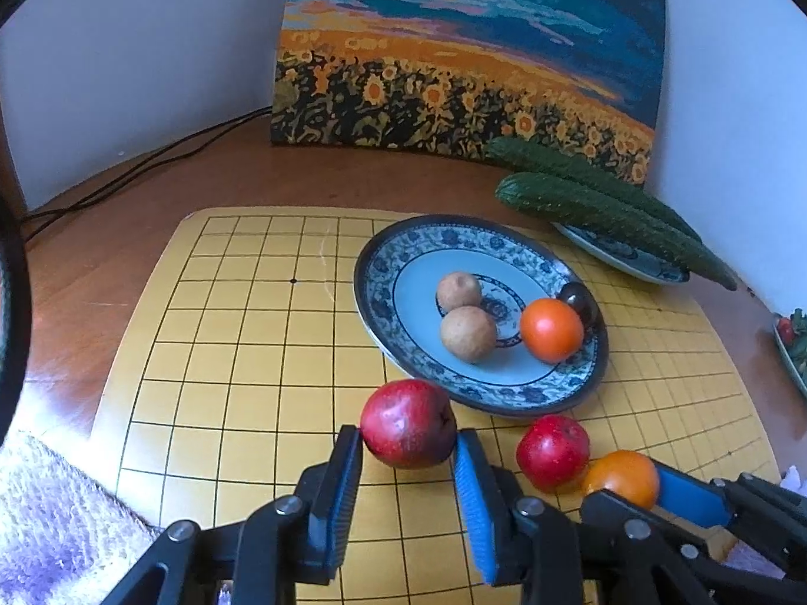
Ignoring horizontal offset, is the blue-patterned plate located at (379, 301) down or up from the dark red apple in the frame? Up
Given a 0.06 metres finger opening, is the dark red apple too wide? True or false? False
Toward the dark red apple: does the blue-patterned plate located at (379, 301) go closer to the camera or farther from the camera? Closer
